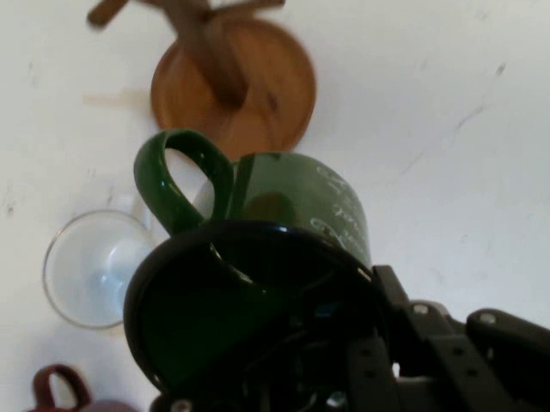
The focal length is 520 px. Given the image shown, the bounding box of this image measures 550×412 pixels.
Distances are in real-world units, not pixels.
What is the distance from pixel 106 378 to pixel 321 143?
269mm

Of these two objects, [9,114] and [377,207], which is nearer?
[377,207]

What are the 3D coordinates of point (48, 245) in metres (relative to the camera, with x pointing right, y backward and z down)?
(-0.204, -0.472, 0.036)

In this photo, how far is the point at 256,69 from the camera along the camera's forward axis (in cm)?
47.9

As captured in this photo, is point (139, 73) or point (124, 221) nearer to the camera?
point (124, 221)

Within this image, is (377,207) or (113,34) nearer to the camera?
(377,207)

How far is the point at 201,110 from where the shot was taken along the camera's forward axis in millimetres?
474

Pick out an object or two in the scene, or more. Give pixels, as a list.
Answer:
- green mug [293, 215]

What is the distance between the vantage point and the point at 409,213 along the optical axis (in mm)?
431

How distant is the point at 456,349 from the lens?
111mm

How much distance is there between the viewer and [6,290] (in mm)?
465

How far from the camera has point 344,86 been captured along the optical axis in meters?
0.467

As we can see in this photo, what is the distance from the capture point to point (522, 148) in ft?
1.416

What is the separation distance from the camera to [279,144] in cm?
45.9

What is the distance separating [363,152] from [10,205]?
12.81 inches

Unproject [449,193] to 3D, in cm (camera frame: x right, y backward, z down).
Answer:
(14.4, -43.1, -1.0)

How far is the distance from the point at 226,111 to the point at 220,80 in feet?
0.189

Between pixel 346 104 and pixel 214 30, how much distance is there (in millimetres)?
158
